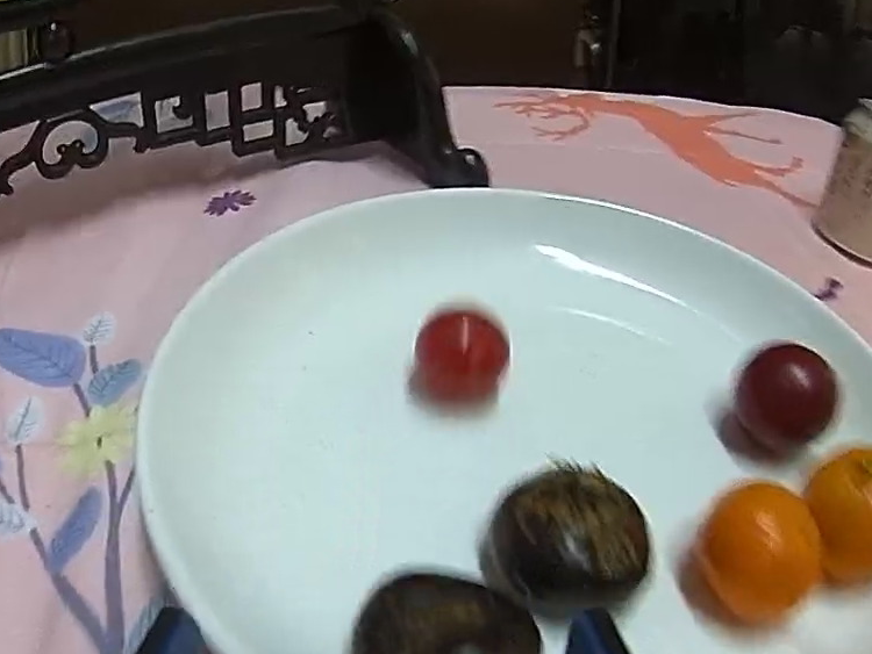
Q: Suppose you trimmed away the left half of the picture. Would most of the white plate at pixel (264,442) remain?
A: no
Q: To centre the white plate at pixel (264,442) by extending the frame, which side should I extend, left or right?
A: left
